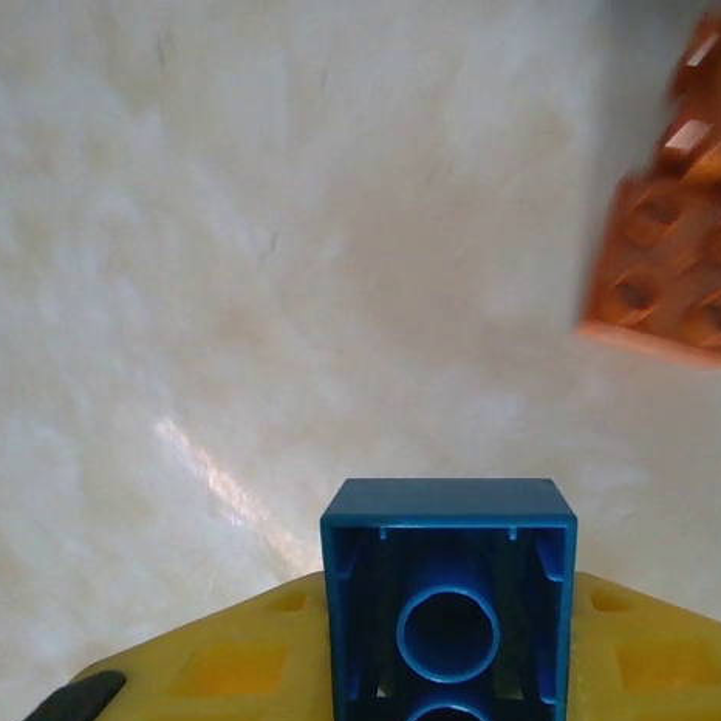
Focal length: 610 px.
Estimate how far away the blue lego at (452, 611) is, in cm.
6.6
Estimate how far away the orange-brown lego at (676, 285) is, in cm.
11.2
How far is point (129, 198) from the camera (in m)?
0.154
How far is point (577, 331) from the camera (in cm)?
13.7
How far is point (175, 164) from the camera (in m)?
0.153
